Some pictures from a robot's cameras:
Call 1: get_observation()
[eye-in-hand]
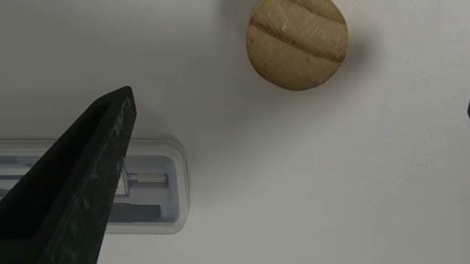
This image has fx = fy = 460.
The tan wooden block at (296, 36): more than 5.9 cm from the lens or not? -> Yes
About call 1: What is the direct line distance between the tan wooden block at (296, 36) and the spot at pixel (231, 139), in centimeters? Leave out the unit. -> 5.5
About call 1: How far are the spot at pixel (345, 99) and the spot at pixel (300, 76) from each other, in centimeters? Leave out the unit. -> 3.2
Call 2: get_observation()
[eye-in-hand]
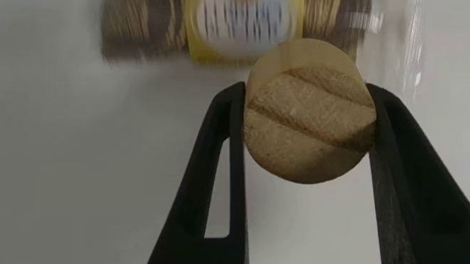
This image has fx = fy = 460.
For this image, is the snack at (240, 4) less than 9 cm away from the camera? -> No
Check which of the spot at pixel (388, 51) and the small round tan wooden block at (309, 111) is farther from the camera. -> spot at pixel (388, 51)
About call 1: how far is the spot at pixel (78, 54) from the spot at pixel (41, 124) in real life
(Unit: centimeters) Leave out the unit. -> 3.4
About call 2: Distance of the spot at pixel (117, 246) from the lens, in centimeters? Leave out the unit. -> 21.3
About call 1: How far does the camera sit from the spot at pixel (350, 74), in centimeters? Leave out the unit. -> 16.4
